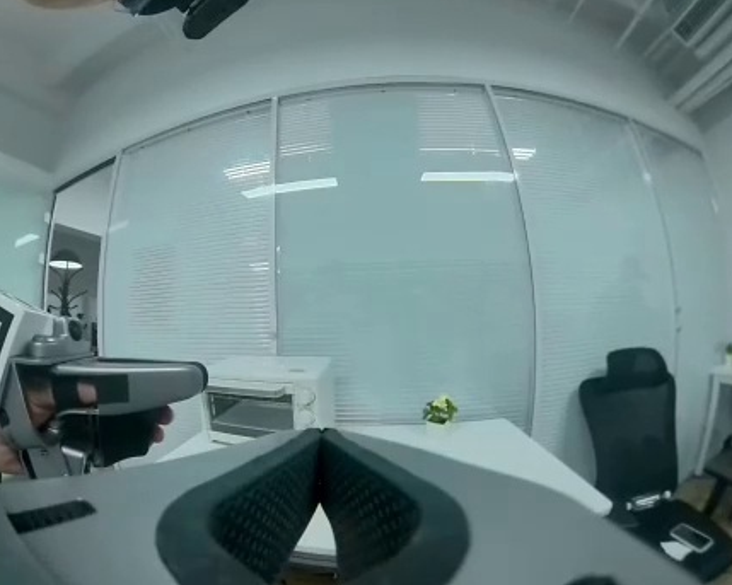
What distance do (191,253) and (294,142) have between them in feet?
2.333

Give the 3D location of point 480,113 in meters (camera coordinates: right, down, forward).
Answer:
(0.580, -0.866, 1.112)

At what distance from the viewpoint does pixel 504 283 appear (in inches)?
40.43

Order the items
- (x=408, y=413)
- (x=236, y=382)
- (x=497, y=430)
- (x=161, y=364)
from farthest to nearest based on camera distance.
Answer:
(x=408, y=413), (x=497, y=430), (x=236, y=382), (x=161, y=364)

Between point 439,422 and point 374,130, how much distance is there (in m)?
1.222

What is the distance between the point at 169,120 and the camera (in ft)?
3.619

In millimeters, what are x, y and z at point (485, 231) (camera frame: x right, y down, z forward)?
(499, -255, 1048)

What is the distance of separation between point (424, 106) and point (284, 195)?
79.4cm

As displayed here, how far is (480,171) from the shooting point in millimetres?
1076

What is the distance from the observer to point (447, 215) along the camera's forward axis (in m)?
1.053

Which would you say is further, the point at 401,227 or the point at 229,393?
the point at 401,227

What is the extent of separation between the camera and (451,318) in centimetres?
101.4

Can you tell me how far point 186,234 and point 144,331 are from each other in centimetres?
54.5

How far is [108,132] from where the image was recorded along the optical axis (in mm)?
1105

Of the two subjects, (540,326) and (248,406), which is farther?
(540,326)

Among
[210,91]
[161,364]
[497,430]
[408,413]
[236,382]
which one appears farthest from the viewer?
[210,91]

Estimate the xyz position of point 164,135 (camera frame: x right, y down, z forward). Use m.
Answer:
(-1.120, -0.952, 1.098)

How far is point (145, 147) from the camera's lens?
1.097 metres

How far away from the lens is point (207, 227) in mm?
1042

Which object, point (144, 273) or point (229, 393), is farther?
point (144, 273)

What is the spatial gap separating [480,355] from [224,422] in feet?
3.216

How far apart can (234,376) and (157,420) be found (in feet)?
1.998

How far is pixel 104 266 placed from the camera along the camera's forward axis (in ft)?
3.317
